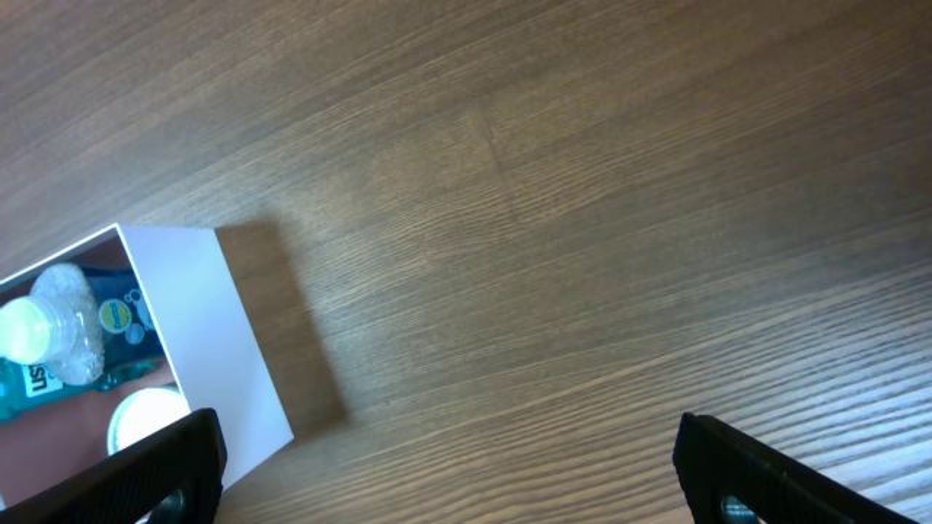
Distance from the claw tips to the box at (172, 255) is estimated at 32.5 centimeters.
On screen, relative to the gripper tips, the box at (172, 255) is higher.
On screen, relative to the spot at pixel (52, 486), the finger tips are higher.
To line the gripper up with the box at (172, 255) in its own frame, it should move 21.1 centimeters to the left and 6.7 centimeters down.
